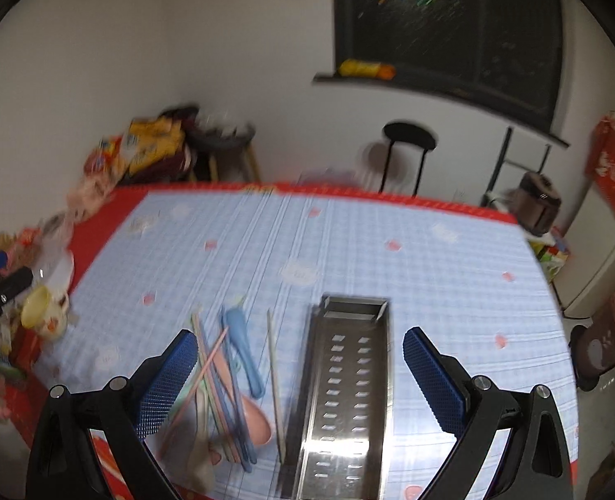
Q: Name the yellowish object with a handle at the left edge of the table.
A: A mug
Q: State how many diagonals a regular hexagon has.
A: A regular hexagon has nine diagonals.
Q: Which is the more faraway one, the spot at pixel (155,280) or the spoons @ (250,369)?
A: The spot at pixel (155,280).
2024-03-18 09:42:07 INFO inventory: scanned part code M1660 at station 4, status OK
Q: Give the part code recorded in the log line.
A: M1660
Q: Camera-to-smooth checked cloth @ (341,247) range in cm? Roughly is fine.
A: About 47 cm.
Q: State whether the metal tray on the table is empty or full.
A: Empty
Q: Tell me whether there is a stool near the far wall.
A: Yes, there is.
